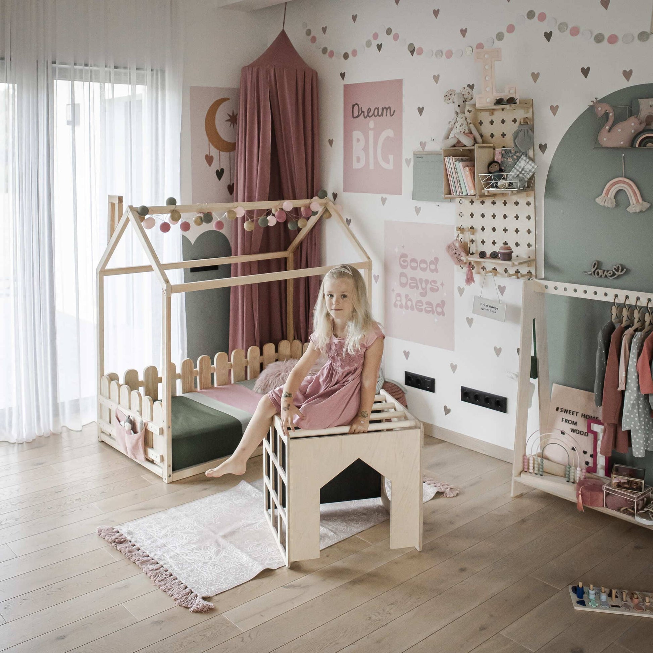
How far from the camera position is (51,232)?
3.66m

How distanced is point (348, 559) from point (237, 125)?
104 inches

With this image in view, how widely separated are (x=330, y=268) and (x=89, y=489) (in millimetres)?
1590

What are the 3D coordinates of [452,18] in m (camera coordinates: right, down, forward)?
(0.59, -1.45, 3.43)

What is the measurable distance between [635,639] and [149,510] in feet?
6.09

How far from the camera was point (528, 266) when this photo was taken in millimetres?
3295

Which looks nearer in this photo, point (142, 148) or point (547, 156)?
point (547, 156)

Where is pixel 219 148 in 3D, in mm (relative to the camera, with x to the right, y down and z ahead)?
(-618, -1029, 4215)

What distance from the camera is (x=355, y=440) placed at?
254 cm

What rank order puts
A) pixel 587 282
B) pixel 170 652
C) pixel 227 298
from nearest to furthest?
pixel 170 652, pixel 587 282, pixel 227 298

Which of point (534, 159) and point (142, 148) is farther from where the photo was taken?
point (142, 148)

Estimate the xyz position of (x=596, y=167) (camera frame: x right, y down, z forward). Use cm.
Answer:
(110, -65, 296)

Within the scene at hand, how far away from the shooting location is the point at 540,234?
127 inches

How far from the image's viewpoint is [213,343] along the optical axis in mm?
4352

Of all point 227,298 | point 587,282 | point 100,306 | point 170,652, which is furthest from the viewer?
point 227,298

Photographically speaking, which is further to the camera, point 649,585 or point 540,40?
point 540,40

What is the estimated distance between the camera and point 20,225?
11.7 feet

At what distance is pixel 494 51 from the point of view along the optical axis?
10.4 feet

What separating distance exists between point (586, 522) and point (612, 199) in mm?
1294

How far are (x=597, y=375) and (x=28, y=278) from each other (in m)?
2.70

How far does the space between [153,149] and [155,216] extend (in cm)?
39

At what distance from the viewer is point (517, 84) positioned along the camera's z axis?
3195 millimetres

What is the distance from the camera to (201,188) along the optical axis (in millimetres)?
4180
